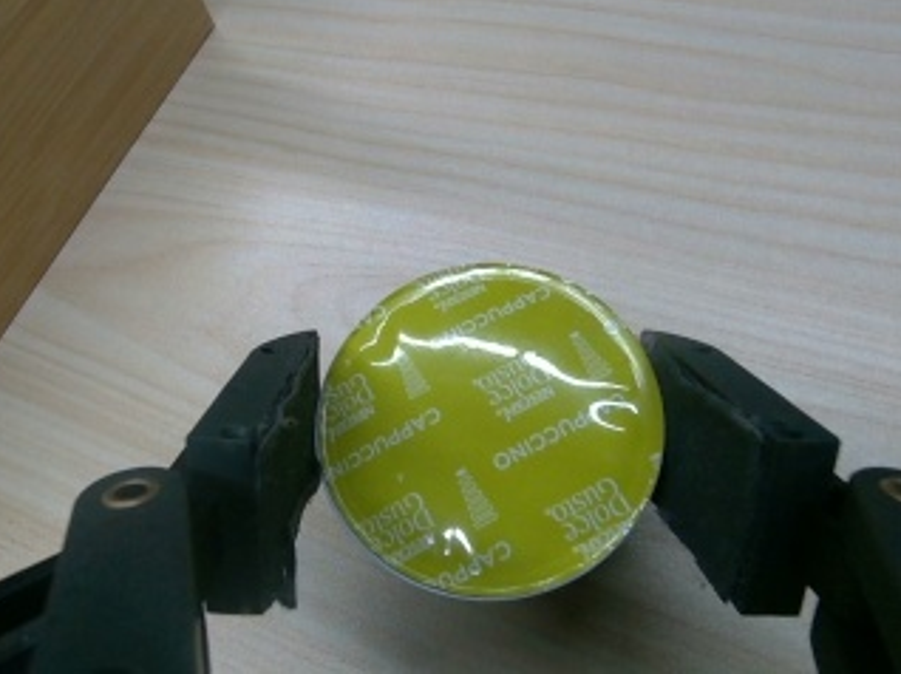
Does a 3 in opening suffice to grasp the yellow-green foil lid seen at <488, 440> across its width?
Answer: Yes.
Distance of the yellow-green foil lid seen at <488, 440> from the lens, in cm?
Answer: 7.8 cm.
